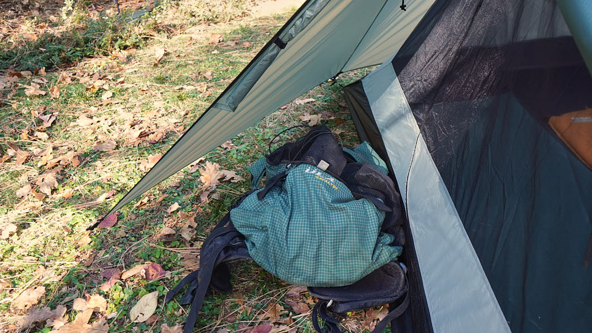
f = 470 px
Check whether the width of the green plaid stuff sack is under 800 millimetres.
Yep
So how far is the green plaid stuff sack at (321, 213) from the dry fallen leaf at (84, 325)? Answer in a sentence.
Taking depth into account, the green plaid stuff sack at (321, 213) and the dry fallen leaf at (84, 325) are 531 millimetres apart.
Guess how far the green plaid stuff sack is from the lens. Answer in a sentence.
In camera coordinates, the green plaid stuff sack has a depth of 951 millimetres.
